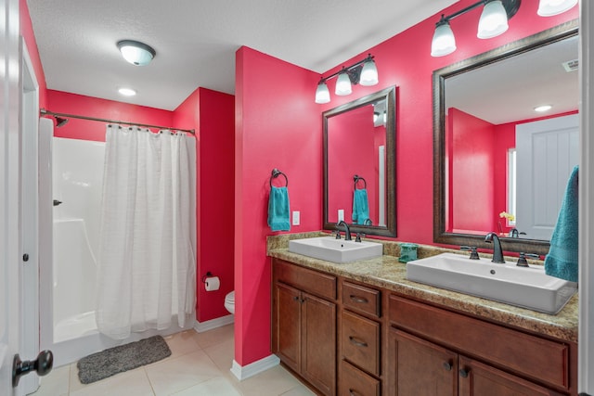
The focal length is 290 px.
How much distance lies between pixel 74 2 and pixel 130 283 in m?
2.12

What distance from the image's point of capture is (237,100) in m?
2.21

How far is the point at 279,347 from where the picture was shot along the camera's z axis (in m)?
2.19

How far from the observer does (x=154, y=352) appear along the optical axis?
244 cm

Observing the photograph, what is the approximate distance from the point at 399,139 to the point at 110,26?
206cm

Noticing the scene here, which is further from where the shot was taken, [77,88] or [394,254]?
[77,88]

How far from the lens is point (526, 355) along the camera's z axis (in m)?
1.00

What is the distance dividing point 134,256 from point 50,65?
5.80 feet

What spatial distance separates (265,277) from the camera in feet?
7.46

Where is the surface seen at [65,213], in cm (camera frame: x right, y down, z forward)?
(-239, 16, 298)

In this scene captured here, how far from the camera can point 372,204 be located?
2.19 m

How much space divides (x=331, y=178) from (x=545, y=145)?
145 centimetres

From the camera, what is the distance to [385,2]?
168cm

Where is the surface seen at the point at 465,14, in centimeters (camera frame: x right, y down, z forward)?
(97, -106, 167)

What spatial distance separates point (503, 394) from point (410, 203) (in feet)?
3.65

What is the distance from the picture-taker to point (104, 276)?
8.16 ft

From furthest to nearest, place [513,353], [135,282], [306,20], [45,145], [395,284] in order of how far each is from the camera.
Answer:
[135,282]
[45,145]
[306,20]
[395,284]
[513,353]

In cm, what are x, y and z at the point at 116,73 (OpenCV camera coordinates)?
(-162, -112, 260)

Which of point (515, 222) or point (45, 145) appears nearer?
point (515, 222)

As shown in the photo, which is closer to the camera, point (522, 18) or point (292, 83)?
point (522, 18)

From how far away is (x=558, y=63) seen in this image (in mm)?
1372

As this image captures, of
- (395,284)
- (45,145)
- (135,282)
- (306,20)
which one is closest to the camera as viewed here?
(395,284)

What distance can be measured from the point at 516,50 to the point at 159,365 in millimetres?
3123
